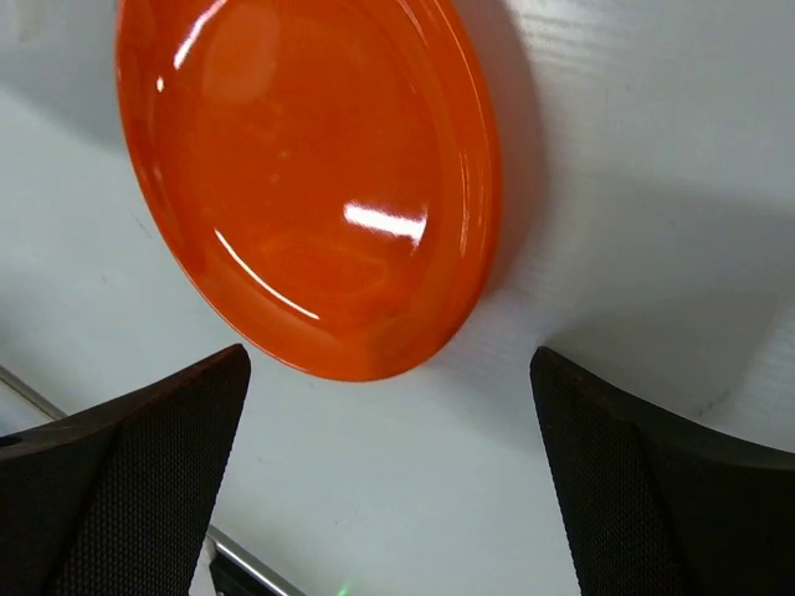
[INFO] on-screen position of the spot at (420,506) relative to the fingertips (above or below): below
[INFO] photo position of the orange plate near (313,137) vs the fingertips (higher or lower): higher
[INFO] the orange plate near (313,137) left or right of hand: left
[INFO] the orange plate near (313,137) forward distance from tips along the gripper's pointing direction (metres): 0.051
